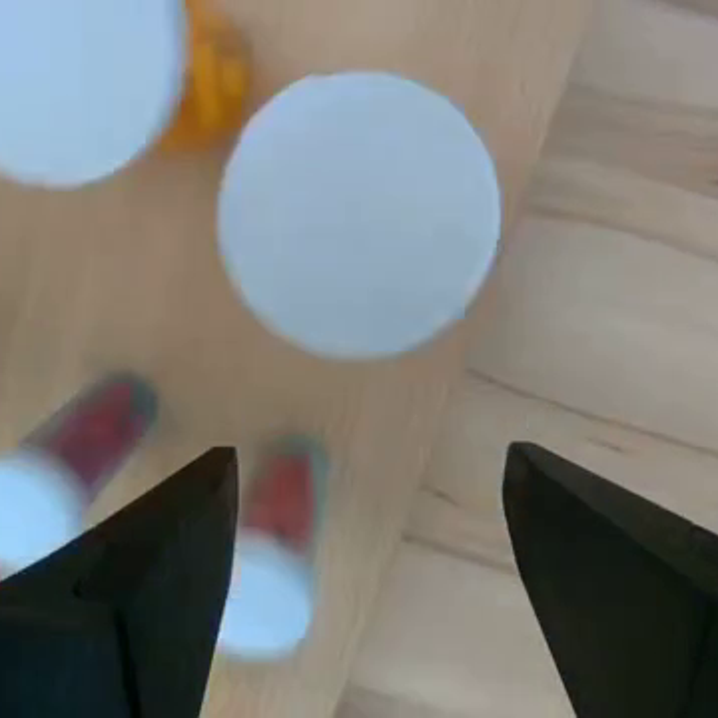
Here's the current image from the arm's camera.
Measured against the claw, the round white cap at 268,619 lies left.
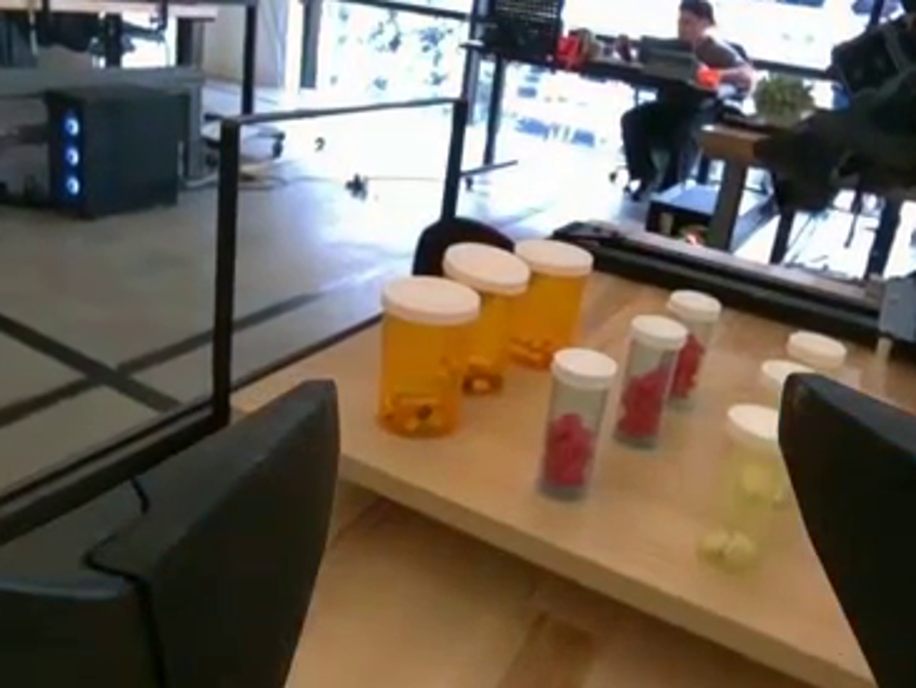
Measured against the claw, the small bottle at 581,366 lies right.
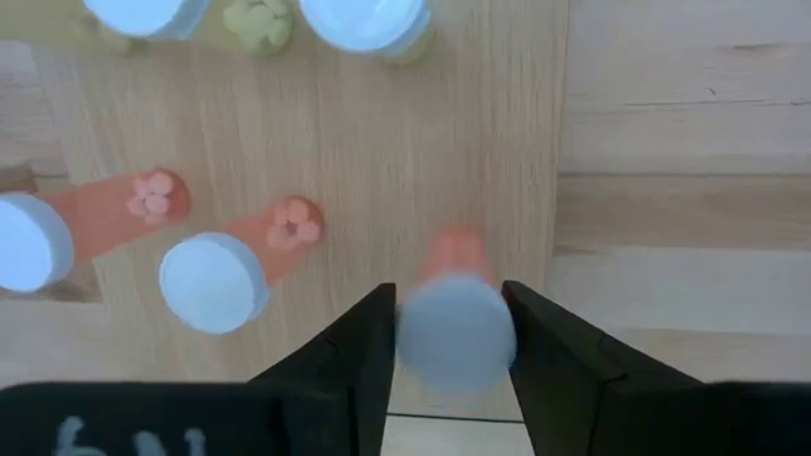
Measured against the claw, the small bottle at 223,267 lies left.
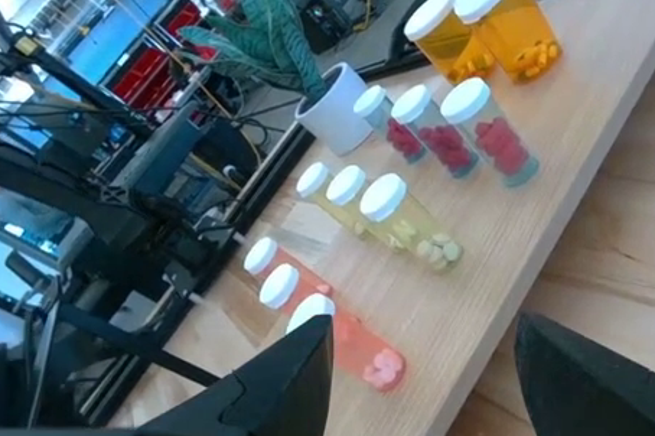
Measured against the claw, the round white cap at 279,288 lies left.
